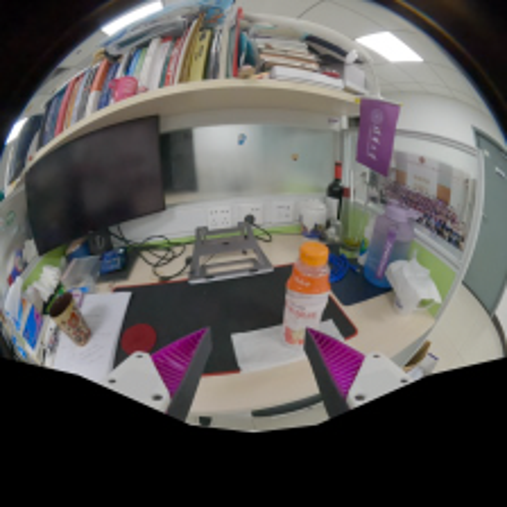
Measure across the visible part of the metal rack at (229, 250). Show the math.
Actual size ≈ 20.2 cm
Edges: (191, 257), (258, 246)
Size in the image = √((258 − 191)² + (257 − 246)²) = 68 px
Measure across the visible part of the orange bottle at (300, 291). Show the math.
Actual size ≈ 5.7 cm
Edges: (285, 290), (326, 294)
Size in the image = √((326 − 285)² + (294 − 290)²) = 41 px
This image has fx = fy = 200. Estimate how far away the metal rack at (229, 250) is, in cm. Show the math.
Depth = focal length × actual size / size in the image = 200 × 20.2 / 68 = 59.4 cm
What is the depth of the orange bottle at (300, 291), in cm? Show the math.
Depth = focal length × actual size / size in the image = 200 × 5.7 / 41 = 27.8 cm
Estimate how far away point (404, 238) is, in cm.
36.3
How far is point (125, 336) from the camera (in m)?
0.331
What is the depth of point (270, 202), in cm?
69.9
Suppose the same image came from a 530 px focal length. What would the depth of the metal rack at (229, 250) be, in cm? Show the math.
Depth = focal length × actual size / size in the image = 530 × 20.2 / 68 = 157.4 cm
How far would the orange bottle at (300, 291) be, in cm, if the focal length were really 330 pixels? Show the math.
Depth = focal length × actual size / size in the image = 330 × 5.7 / 41 = 45.9 cm
